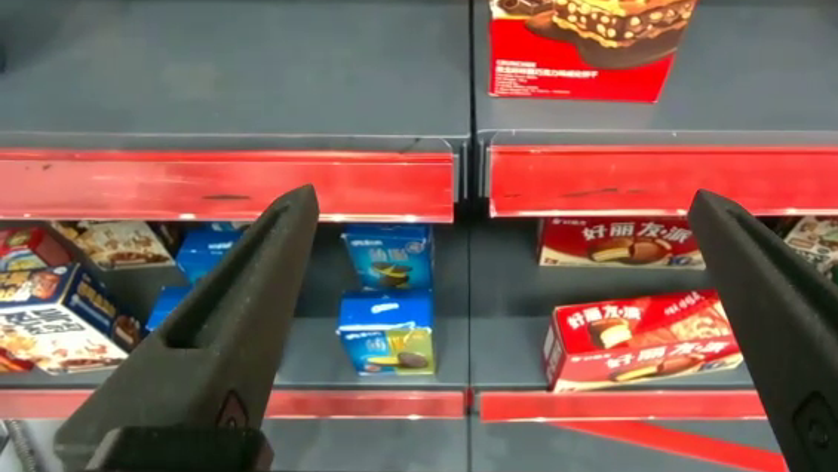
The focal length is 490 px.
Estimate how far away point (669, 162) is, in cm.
27.4
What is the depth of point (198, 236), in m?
0.57
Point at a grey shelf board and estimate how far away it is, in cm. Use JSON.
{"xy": [215, 49], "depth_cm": 31.3}
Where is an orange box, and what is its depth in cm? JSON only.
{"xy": [595, 8], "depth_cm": 24.6}
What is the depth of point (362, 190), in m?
0.28
